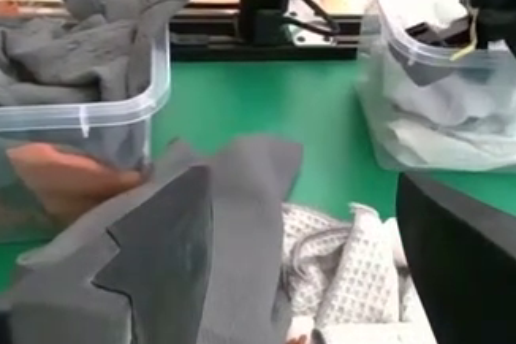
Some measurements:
[INFO] depth at the plain white towel at x=491, y=122: 447 millimeters
[INFO] the plain white towel at x=491, y=122 L-R distance from jaws: 190 millimeters right
